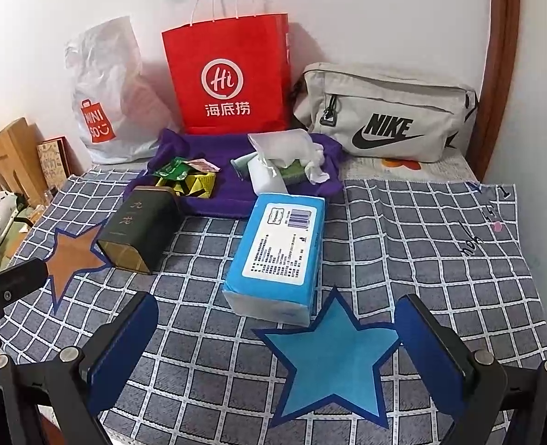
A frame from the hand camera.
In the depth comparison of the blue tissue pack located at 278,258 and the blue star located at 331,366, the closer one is the blue star.
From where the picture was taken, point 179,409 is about 24 centimeters away.
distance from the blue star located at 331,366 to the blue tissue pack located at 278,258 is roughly 13 centimeters
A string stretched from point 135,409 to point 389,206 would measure 45 centimeters.
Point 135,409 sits 23 centimeters from the camera.
